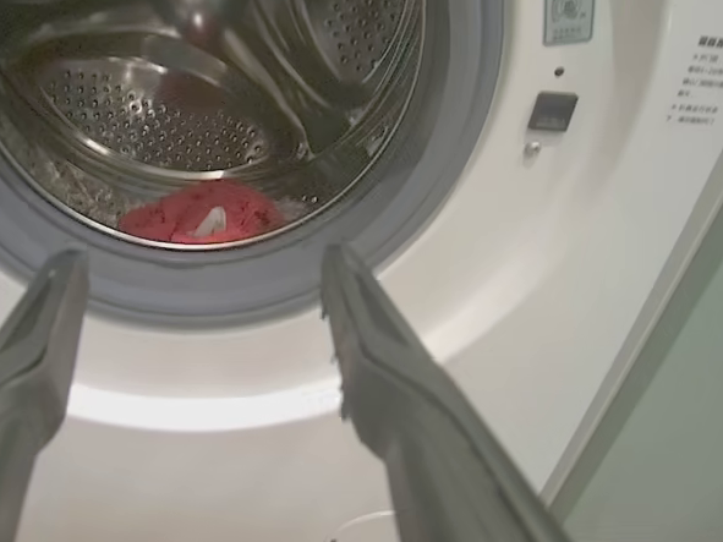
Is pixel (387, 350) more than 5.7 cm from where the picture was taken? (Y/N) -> Y
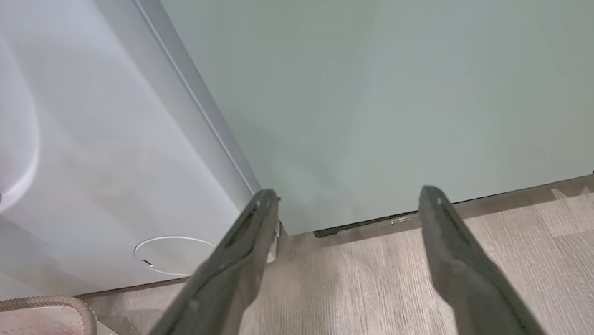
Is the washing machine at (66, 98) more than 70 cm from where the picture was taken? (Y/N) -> N
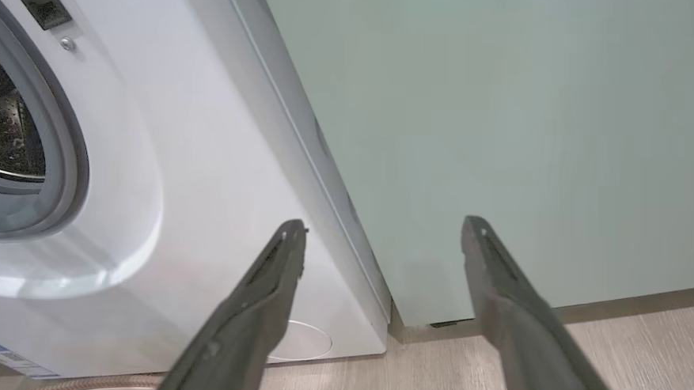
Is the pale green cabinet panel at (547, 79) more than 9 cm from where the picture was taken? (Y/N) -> Y
